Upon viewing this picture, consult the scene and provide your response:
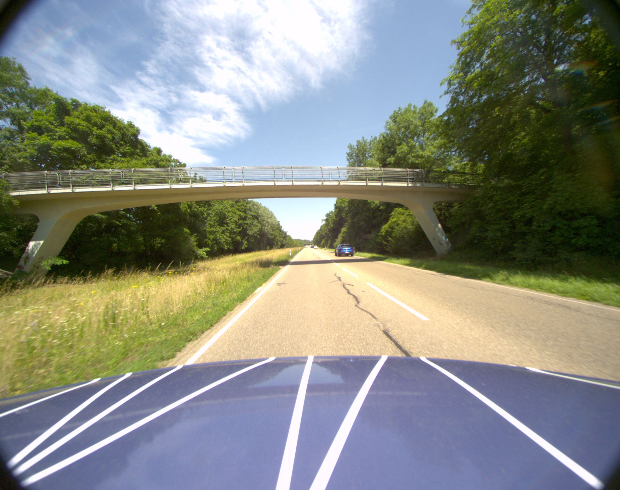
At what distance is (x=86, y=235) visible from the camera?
71.1 feet

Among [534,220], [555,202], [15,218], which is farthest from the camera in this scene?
[15,218]

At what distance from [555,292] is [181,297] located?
10.5 meters

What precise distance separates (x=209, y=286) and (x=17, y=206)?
13.2 meters

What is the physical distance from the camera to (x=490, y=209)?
12.8m

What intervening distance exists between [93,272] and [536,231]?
96.1ft

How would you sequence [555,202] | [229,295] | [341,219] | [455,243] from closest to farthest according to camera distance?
1. [229,295]
2. [555,202]
3. [455,243]
4. [341,219]

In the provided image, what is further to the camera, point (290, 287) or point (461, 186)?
point (461, 186)

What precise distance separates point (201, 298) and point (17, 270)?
1806 centimetres

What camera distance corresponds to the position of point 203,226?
32272mm

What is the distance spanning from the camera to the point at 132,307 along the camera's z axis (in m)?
5.49

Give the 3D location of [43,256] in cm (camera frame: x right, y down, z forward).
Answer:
(-1726, 56, 1402)

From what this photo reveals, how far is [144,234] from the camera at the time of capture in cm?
2049

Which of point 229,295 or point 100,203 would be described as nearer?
point 229,295

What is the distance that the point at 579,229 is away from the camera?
27.9ft

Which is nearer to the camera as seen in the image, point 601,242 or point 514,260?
point 601,242

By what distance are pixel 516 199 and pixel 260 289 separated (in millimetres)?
13576

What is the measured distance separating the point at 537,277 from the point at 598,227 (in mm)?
3751

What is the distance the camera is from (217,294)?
734 centimetres

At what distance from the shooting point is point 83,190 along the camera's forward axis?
12.9m

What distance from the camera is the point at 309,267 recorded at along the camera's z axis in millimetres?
16546

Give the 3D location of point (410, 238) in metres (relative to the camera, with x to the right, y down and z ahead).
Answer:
(10.25, -0.87, 22.42)

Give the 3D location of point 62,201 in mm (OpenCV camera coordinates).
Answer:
(-15796, -2902, 13822)
